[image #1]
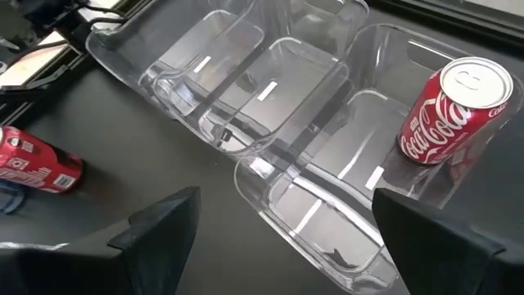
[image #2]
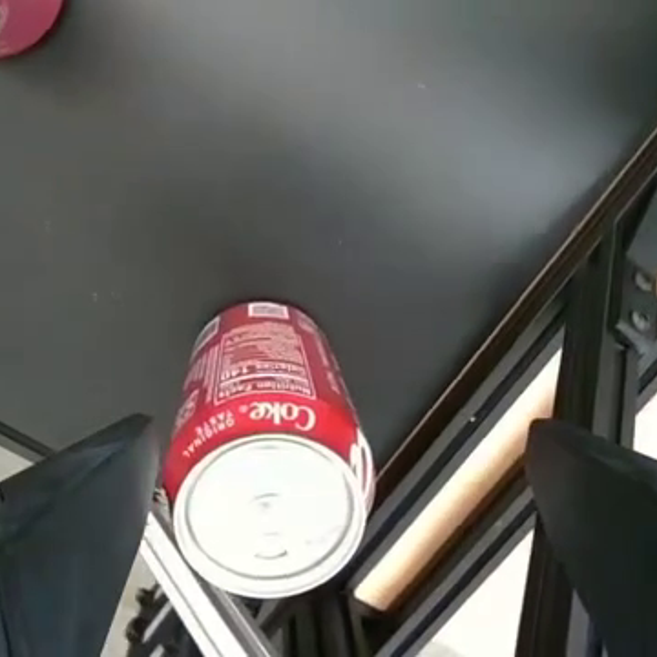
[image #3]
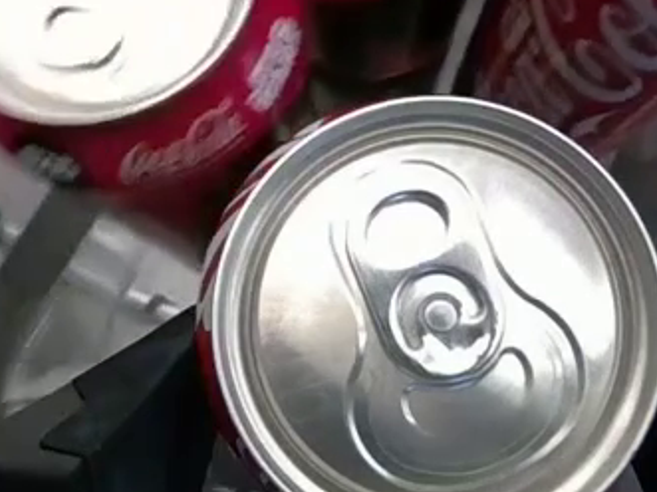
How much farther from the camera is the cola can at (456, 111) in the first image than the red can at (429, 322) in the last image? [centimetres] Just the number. 14.9
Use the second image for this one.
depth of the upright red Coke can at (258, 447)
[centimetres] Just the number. 16.4
